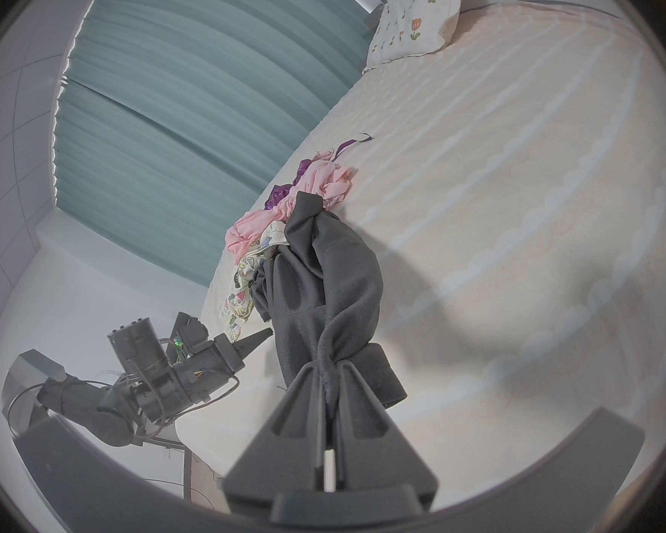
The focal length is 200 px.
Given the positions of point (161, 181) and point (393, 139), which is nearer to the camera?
point (393, 139)

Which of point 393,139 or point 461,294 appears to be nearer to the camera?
point 461,294

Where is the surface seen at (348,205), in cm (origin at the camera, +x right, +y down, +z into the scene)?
(2.7, -10.6, 33.3)

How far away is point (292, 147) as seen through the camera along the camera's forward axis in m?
1.37

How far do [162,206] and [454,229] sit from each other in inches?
90.62

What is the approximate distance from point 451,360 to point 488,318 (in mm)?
41

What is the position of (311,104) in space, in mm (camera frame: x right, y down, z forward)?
(-140, -1155, 1151)

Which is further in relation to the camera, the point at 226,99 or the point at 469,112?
the point at 226,99

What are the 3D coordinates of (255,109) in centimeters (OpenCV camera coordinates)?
(-54.7, -112.6, 110.6)

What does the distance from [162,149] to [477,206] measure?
6.676ft

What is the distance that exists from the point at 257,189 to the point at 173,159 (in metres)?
0.81

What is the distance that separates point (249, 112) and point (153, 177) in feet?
3.55

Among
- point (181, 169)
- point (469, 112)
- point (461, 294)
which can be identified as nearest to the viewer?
point (461, 294)

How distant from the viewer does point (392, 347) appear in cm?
16.8

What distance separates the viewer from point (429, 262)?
177 millimetres

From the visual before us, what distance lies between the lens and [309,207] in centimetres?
28.7

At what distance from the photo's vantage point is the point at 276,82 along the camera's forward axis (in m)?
0.99

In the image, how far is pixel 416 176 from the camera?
0.23 metres

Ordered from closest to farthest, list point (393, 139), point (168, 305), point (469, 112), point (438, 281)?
point (438, 281)
point (469, 112)
point (393, 139)
point (168, 305)

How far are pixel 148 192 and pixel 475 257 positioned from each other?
7.697ft

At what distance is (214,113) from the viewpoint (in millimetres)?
1057

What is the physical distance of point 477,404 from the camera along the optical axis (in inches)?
3.89

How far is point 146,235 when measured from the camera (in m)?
1.67
